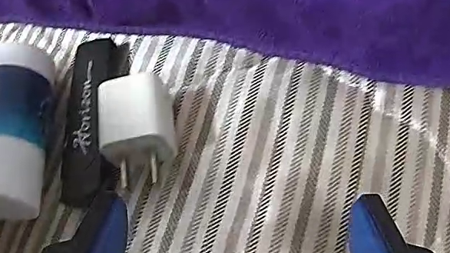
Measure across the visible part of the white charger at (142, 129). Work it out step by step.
Real size ≈ 3.0 cm
Edge pixels: (98, 134), (174, 126)
Apparent size = √((174 − 98)² + (134 − 126)²) = 76 px
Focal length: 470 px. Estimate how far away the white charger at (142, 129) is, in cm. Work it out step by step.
Distance = focal length × real size / apparent size = 470 × 3.0 / 76 = 18.6 cm
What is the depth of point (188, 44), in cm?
21.9
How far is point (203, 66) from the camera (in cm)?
21.1
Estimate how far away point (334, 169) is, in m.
0.17
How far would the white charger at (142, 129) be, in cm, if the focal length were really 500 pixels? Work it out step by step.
Distance = focal length × real size / apparent size = 500 × 3.0 / 76 = 19.7 cm
